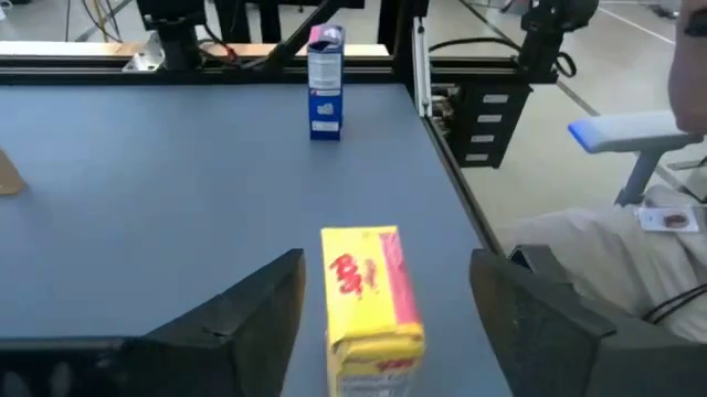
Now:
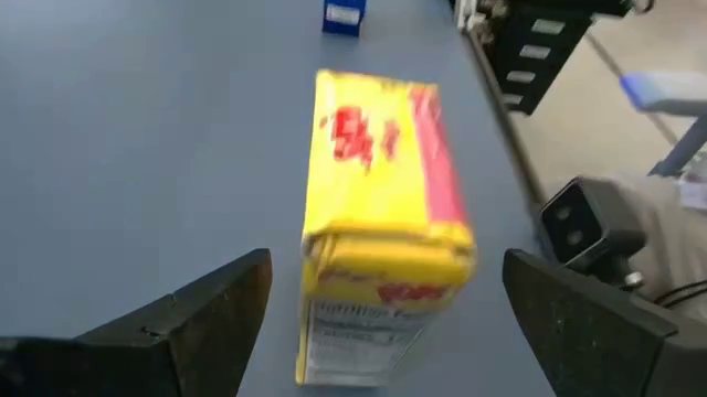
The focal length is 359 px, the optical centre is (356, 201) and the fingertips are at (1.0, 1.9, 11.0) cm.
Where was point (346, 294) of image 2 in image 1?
[359, 371]
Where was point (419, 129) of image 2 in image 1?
[387, 261]
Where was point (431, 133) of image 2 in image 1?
[394, 263]
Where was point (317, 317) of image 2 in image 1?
[344, 385]
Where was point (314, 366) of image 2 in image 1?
out of view
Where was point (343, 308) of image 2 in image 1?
[358, 378]
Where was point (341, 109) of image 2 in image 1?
[341, 258]
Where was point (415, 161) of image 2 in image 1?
[386, 286]
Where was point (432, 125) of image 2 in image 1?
[395, 255]
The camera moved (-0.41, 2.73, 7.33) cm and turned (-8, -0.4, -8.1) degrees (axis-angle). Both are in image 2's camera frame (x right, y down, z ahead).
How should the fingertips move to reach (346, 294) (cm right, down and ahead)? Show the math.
In image 1: (359, 371)
Lens distortion: small, but the point shifts too little to triangulate reliably
Depth ~ 8.8 cm
Right of the camera = (x - centre x) * depth / focal length = (346 - 356) * 8.8 / 359 = -0.2 cm
Down from the camera = (y - centre y) * depth / focal length = (294 - 201) * 8.8 / 359 = 2.3 cm
From the fingertips = (right, down, depth) - fingertips = (-0.2, 2.3, 8.8) - (1.0, 1.9, 11.0) = (-1.2, 0.4, -2.2) cm
Between the fingers? yes
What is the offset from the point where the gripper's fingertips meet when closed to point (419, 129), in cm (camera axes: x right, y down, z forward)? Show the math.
In image 1: (387, 261)
Lens distortion: small
With the camera's turn undone = (387, 261) rotated by (8, 0.4, 8.1) degrees = (384, 214)
Shift in y = 214 - 129 = 85 px
Pixels from centre = 214 - 201 = 13 px
Depth = (focal length * move down - pixels from centre * move ahead) / shift = (359 * 2.73 - 13 * 7.33) / 85 = (980.07 - 95.29) / 85 = 884.78 / 85 = 10.4 cm
Right of the camera = (x - centre x) * depth / focal length = (419 - 356) * 10.4 / 359 = 1.8 cm
Down from the camera = (y - centre y) * depth / focal length = (129 - 201) * 10.4 / 359 = -2.1 cm
From the fingertips = (right, down, depth) - fingertips = (1.8, -2.1, 10.4) - (1.0, 1.9, 11.0) = (0.8, -4.0, -0.6) cm
Between the fingers? no
